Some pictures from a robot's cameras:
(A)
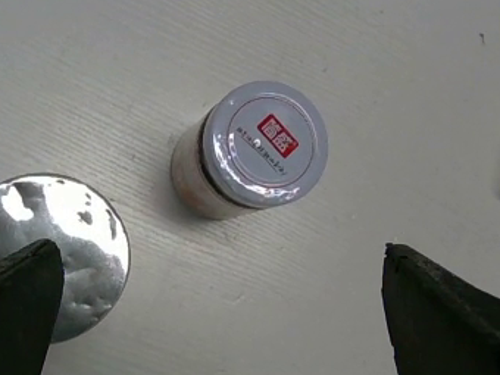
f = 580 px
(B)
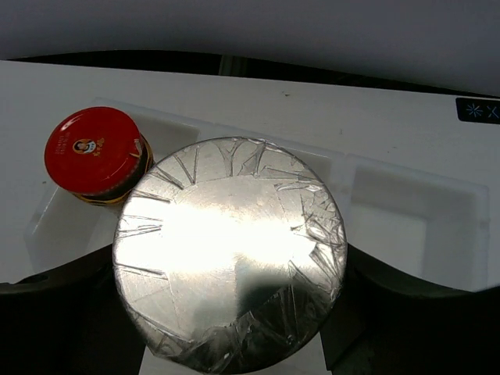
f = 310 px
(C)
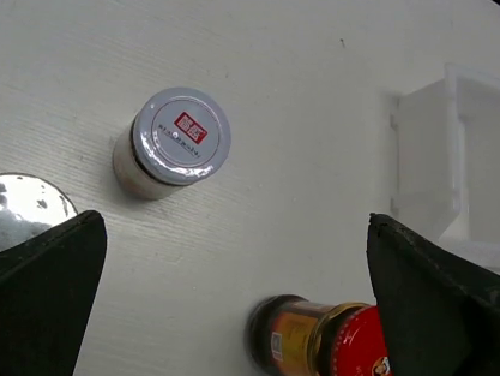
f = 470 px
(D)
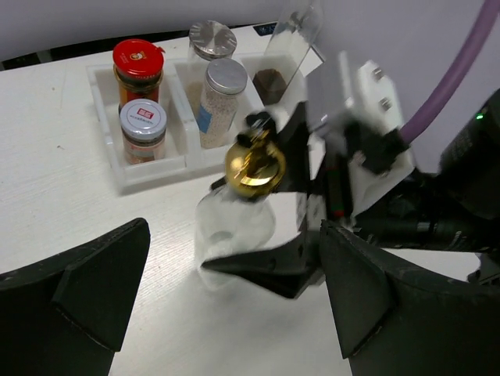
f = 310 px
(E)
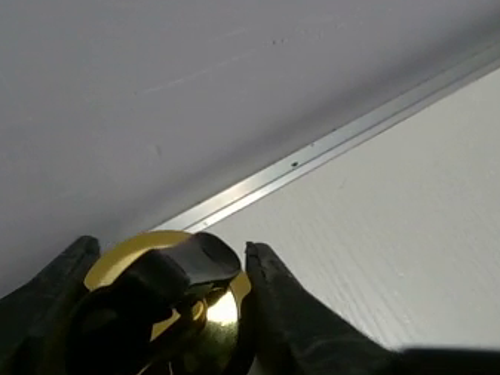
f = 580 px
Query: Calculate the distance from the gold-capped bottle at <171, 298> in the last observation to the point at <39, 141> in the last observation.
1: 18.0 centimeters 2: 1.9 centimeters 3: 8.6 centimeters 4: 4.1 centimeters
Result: 1
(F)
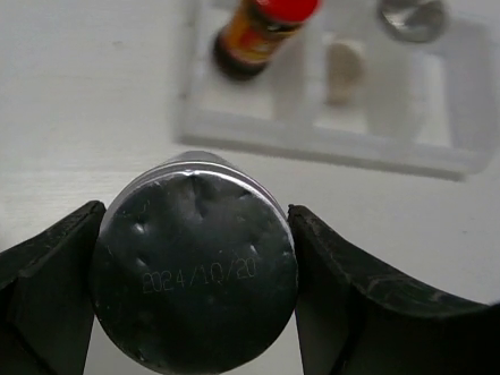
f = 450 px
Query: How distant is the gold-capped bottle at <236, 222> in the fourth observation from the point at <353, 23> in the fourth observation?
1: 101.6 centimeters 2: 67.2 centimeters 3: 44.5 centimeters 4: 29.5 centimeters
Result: 2
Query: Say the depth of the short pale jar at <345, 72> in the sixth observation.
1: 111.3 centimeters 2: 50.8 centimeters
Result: 2
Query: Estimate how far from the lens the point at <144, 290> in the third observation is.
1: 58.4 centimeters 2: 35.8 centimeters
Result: 2
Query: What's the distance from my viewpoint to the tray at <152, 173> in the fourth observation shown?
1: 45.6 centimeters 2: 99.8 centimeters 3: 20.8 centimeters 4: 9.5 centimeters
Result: 1
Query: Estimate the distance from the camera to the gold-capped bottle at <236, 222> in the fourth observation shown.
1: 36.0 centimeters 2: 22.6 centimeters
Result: 2
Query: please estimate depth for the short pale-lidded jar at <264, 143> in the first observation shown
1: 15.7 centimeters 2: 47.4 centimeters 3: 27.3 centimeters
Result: 3
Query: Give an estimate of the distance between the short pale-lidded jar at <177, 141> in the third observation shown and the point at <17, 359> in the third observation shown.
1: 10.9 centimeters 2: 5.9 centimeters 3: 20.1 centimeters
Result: 3
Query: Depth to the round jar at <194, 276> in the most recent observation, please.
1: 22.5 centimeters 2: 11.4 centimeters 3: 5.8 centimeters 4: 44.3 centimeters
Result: 2
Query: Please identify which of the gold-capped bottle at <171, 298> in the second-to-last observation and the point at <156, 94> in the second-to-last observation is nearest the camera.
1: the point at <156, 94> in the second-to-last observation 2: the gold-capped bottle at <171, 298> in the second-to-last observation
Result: 2
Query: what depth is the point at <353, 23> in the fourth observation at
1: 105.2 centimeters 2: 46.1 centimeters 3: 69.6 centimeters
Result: 3
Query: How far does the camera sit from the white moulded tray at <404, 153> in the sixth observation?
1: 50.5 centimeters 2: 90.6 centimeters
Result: 1
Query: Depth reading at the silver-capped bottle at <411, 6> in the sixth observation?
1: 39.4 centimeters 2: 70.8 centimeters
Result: 1
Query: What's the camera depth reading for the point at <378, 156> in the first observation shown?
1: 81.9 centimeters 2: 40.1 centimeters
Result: 2
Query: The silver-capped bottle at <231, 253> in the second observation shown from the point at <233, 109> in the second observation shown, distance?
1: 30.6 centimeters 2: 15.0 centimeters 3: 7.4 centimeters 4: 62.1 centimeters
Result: 1
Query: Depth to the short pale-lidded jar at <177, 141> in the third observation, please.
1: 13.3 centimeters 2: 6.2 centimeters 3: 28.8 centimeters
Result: 3
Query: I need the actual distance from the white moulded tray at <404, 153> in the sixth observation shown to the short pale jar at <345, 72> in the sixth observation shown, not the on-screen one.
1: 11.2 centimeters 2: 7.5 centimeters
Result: 1
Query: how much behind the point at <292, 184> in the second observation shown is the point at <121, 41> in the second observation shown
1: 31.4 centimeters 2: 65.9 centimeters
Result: 1
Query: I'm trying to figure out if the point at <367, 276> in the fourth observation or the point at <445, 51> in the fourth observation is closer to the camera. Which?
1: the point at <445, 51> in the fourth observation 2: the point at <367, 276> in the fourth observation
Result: 2
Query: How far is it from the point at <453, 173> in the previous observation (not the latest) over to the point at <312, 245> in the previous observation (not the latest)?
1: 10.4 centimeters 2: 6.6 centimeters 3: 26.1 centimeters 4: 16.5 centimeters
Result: 1
